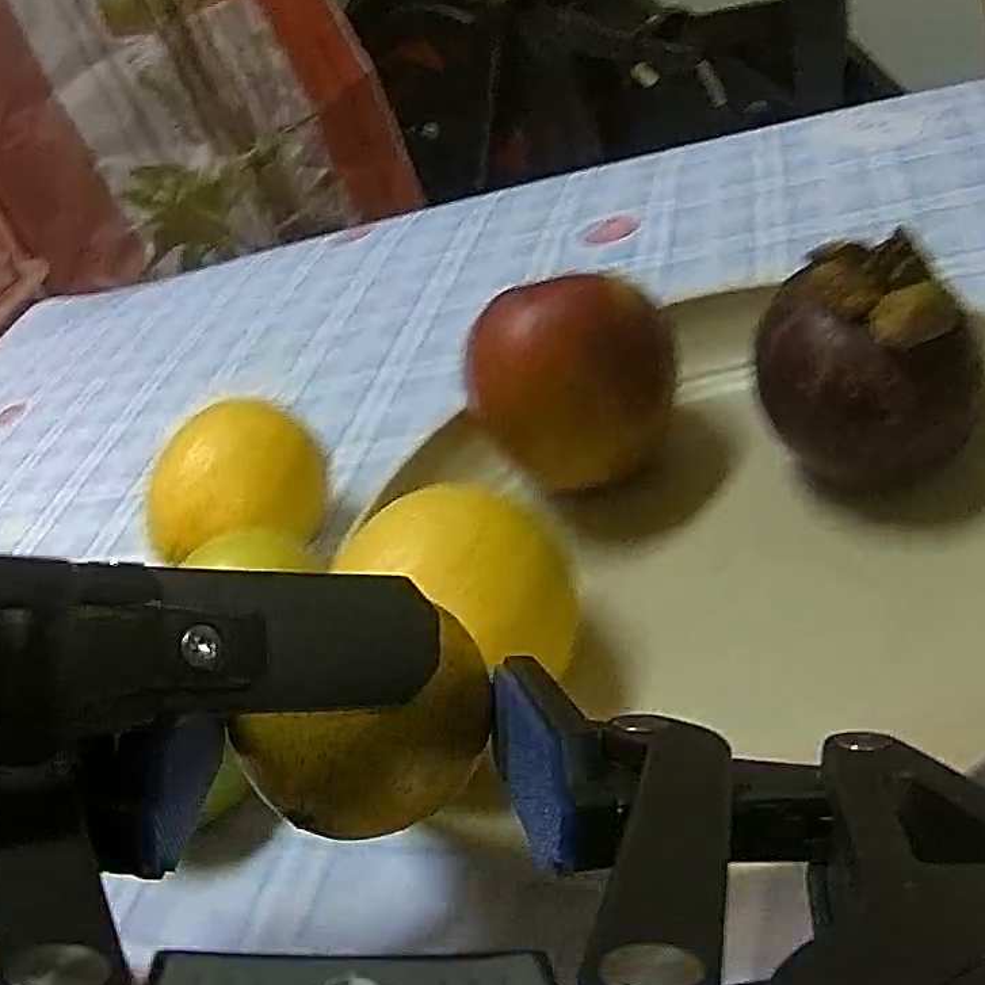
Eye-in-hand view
The lemon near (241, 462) is fixed in place; which horizontal direction should the mangosteen be shifted to reach it?
a: left b: right
Answer: a
Compared with the lemon, is the apple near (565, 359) on the right or the left in the picture?
a: right b: left
Answer: a
Does the apple have a width below 4 inches?
a: No b: Yes
Answer: b
depth check: moving the lemon to the mangosteen, does it go closer to the camera or farther from it?
a: closer b: farther
Answer: a
